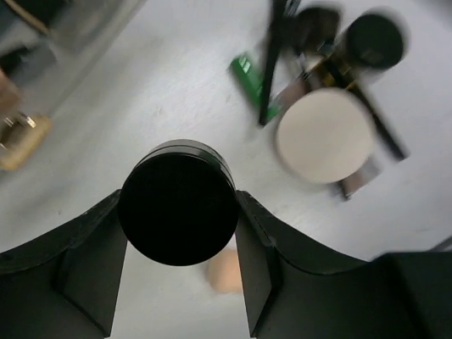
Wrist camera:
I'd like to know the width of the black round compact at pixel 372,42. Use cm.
6.0 cm

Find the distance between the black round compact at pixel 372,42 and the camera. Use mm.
331 mm

